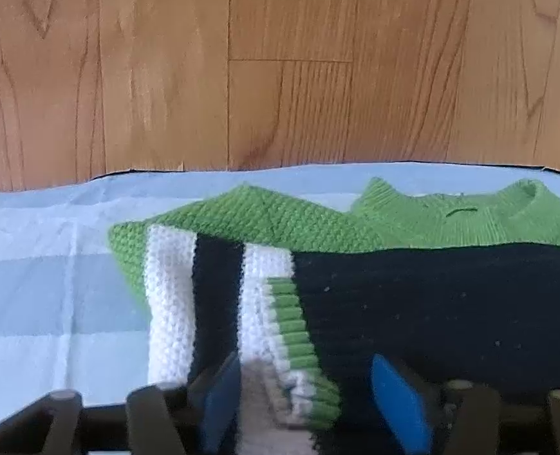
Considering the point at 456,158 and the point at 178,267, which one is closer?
the point at 178,267

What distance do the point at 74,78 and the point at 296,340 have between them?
0.24 meters

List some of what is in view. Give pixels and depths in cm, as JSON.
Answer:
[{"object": "wood floor", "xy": [235, 2], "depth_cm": 29.1}, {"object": "folded green-tipped cuff", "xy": [300, 363], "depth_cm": 14.2}, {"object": "sweater", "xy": [525, 306], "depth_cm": 17.5}]

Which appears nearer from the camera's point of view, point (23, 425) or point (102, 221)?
point (23, 425)

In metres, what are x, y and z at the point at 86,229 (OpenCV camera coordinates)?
(-0.110, 0.000, 0.258)

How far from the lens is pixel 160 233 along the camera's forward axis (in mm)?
187

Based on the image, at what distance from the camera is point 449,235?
0.802 ft

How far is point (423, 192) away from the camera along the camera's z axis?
1.044 ft

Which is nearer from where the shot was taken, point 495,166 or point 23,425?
point 23,425

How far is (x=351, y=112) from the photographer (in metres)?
0.34

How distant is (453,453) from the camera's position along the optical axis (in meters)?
0.07

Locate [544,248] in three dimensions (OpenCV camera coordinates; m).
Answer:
(0.133, 0.010, 0.216)

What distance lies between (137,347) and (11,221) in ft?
0.47

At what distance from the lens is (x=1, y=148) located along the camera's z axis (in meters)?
0.30

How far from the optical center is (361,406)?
0.430ft

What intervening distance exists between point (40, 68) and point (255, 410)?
0.27 meters

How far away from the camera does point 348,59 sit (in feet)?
1.06

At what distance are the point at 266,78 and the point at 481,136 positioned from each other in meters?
0.18
